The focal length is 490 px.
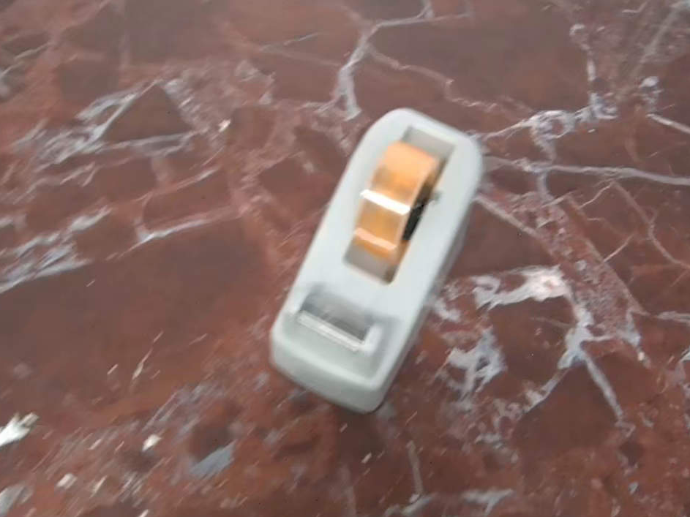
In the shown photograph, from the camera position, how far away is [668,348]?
0.750ft

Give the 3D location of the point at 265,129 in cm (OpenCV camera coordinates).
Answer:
(-4.2, -6.6, 28.2)

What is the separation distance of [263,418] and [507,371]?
0.359 feet

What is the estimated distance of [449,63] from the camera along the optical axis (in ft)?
1.051

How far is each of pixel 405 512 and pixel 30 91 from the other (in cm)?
27.4

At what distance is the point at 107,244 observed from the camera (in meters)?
0.240

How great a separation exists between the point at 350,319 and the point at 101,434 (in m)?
0.106

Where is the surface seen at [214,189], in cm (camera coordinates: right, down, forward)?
(-6.4, -3.2, 25.9)

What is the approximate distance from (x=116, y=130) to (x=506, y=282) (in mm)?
215

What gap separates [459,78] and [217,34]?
151mm

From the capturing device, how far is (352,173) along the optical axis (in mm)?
211

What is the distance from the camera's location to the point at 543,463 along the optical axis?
19.9 cm

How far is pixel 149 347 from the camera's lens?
21.7 centimetres

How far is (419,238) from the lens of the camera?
20.1cm

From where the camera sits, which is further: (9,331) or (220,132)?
(220,132)

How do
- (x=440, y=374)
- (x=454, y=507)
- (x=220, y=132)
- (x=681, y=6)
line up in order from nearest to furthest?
(x=454, y=507) < (x=440, y=374) < (x=220, y=132) < (x=681, y=6)

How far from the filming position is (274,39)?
0.319 m

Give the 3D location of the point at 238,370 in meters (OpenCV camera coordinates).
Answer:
(-0.044, 0.045, 0.213)

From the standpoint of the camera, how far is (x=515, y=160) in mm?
283

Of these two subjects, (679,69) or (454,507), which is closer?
(454,507)

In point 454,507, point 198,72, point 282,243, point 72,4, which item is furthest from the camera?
point 72,4

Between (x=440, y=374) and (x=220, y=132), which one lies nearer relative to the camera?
(x=440, y=374)

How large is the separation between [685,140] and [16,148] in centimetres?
38.4
